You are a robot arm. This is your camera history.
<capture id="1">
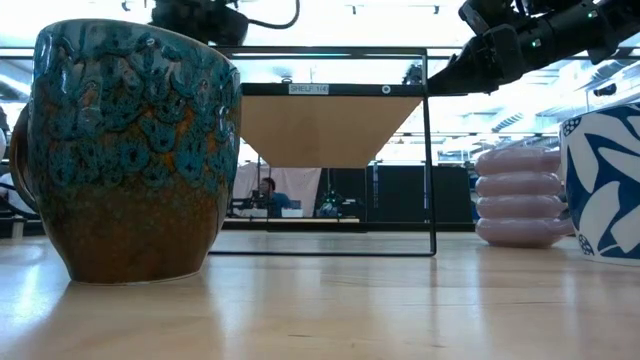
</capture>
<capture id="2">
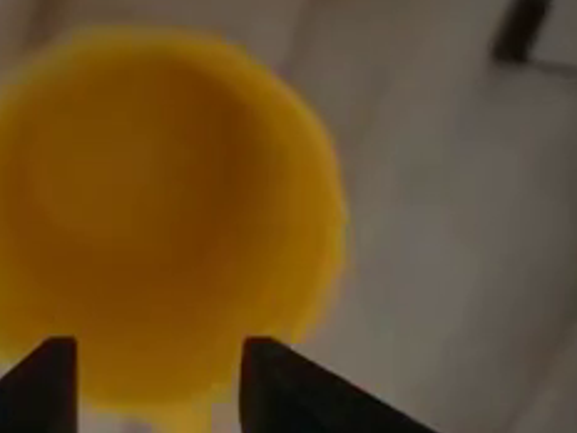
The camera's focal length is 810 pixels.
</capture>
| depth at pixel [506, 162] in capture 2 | 292 mm |
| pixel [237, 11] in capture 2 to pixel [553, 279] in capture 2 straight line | 146 mm |
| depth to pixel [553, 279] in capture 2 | 308 mm |
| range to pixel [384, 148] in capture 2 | 280 mm |
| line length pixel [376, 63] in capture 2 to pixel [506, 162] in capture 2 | 57 mm |
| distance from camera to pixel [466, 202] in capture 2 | 292 mm |
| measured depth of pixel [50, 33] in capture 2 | 243 mm |
